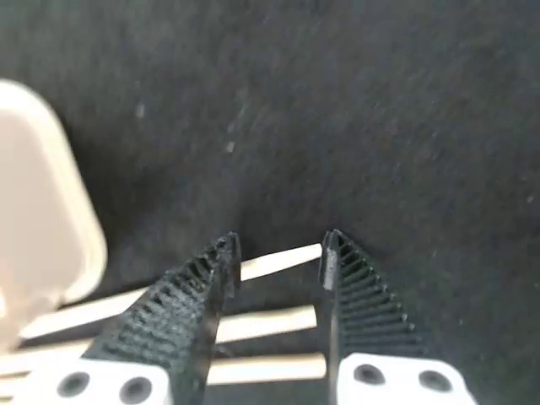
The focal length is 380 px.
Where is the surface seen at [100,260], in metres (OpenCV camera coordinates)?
(-0.054, 0.021, 0.126)

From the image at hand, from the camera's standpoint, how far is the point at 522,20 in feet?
0.315

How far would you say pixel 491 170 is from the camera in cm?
10.8

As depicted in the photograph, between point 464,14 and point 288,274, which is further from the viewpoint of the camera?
point 288,274

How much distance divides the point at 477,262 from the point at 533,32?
0.065 m

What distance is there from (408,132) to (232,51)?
0.053 meters

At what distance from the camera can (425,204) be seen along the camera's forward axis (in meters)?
0.112

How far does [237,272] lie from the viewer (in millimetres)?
121

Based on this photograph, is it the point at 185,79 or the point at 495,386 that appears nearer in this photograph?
the point at 185,79

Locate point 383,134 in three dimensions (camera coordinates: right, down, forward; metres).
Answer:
(0.033, -0.018, 0.107)

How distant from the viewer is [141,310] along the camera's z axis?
94 millimetres

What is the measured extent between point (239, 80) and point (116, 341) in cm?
7.2

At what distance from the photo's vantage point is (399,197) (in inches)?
4.42

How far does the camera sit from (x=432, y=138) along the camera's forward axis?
10.7 centimetres

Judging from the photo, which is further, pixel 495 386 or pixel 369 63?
pixel 495 386

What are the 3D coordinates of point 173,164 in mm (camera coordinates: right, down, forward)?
(-27, -10, 114)

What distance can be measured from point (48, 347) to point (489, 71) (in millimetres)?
168

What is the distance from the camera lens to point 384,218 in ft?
0.376

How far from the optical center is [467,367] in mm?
128

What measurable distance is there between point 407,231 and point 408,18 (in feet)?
0.193

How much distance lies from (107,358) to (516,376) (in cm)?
13.0
